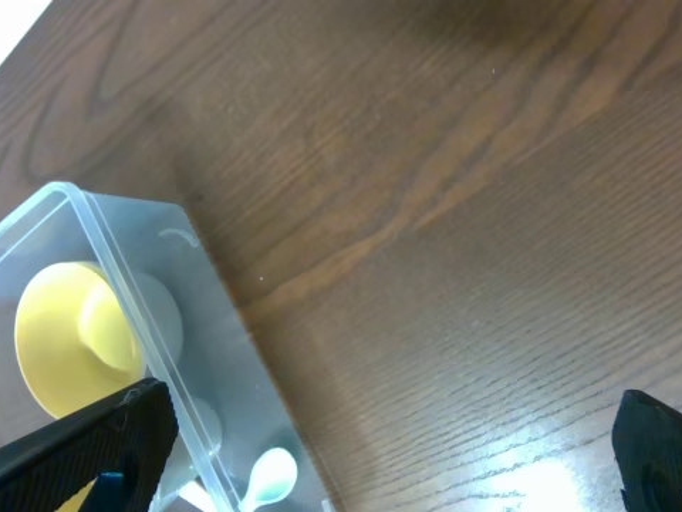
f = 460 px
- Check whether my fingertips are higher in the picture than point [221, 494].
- Yes
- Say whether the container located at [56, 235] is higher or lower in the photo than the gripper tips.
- Higher
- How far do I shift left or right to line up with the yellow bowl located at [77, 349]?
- 241 millimeters left
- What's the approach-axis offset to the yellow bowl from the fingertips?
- 216 millimeters
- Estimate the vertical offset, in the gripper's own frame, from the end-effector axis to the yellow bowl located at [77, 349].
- 141 millimeters down
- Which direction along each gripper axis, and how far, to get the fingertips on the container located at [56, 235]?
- 233 millimeters left, 49 millimeters down, 222 millimeters forward
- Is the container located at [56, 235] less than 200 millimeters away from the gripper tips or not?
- No
